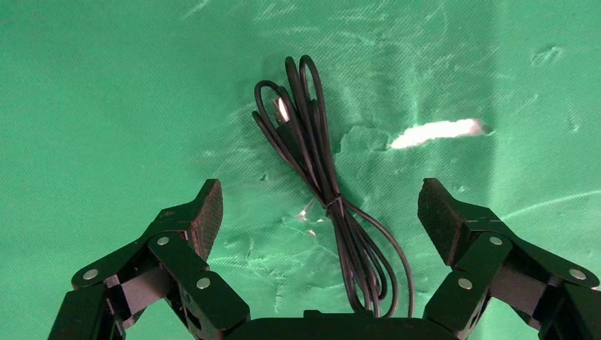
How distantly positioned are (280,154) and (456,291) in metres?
0.103

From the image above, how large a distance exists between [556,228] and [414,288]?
3.64 inches

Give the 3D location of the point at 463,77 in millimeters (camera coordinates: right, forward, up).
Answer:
(83, 157, 49)

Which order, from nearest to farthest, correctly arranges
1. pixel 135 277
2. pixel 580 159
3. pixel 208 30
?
1. pixel 135 277
2. pixel 208 30
3. pixel 580 159

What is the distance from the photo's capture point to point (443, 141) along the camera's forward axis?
165 millimetres

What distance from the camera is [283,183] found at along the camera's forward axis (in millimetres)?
167

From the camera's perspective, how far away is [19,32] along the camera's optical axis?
0.142 m

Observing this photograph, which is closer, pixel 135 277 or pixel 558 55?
pixel 135 277

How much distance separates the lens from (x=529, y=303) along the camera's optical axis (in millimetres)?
94

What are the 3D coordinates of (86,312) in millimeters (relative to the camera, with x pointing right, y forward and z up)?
(-52, 74, -34)

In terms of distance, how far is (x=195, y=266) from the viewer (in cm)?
8.8

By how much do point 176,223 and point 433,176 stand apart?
13.3 centimetres

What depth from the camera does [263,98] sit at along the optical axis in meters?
0.155

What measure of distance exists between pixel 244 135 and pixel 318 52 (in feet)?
0.182

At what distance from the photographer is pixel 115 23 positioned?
0.144 m

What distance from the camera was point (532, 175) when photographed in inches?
6.84

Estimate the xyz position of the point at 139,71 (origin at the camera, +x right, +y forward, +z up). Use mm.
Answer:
(-79, 149, 49)

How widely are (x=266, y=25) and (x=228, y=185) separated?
8.3cm

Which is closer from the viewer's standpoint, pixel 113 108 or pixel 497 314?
pixel 113 108

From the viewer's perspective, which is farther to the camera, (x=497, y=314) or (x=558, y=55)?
(x=497, y=314)

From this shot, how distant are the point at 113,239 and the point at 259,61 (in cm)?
12.5

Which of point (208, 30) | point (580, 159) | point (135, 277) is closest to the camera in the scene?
point (135, 277)

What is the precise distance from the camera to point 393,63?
154 mm
